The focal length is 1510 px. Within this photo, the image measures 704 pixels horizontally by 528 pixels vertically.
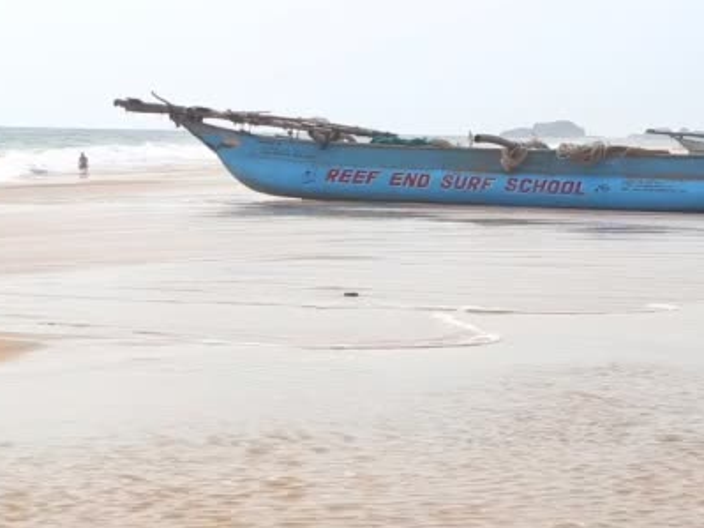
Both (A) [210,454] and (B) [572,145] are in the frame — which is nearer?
(A) [210,454]

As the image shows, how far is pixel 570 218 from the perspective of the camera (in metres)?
22.6

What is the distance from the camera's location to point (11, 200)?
2731 cm

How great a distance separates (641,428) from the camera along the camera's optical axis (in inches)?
232

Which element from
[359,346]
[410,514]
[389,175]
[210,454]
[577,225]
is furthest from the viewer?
[389,175]

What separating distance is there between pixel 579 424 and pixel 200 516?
2.01 m

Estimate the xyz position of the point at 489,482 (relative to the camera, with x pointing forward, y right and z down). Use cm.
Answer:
(496, 45, 72)

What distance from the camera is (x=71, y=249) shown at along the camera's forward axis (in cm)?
1544

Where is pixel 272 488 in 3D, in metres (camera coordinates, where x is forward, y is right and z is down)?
(4.89, -0.26, 0.73)

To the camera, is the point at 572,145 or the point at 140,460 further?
the point at 572,145

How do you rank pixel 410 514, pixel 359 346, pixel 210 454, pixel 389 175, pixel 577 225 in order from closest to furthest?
pixel 410 514
pixel 210 454
pixel 359 346
pixel 577 225
pixel 389 175

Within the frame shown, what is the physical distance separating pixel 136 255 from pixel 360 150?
37.3 feet

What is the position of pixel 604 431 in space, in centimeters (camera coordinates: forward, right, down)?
(583, 98, 65)

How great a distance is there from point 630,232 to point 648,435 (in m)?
13.6

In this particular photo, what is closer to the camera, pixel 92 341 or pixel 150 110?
pixel 92 341

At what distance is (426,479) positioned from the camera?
5004mm

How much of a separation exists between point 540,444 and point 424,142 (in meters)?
20.8

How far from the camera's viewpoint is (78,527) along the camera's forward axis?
4.40m

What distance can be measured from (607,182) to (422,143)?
3.26 m

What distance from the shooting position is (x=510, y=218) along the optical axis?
872 inches

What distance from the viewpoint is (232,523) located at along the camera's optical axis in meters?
4.45

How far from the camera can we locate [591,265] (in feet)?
45.2

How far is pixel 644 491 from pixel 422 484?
72cm
